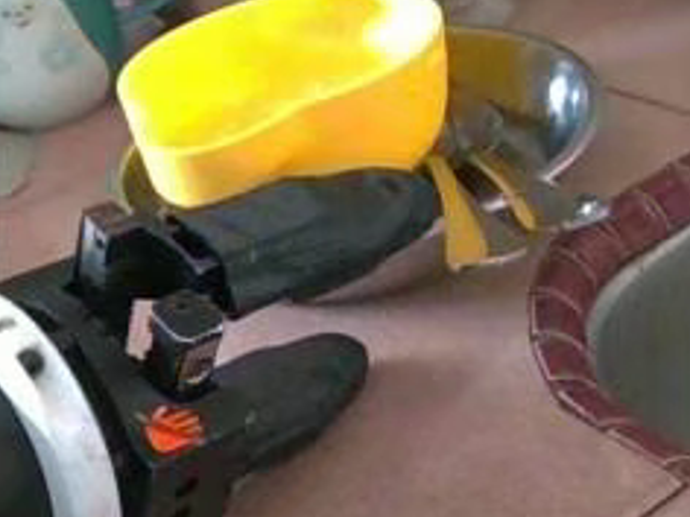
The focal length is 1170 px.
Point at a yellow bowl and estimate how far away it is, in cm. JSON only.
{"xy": [305, 65], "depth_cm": 40.9}
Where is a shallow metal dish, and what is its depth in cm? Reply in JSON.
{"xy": [524, 74], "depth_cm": 39.5}
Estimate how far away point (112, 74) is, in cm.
50.9
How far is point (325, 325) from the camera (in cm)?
34.2
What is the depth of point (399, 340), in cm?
32.8
